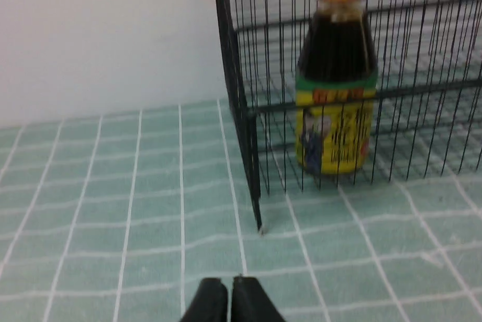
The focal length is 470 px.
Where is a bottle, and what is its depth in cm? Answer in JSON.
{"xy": [335, 76], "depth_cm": 33.1}
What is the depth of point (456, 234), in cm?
36.6
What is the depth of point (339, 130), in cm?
35.4
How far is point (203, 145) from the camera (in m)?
0.506
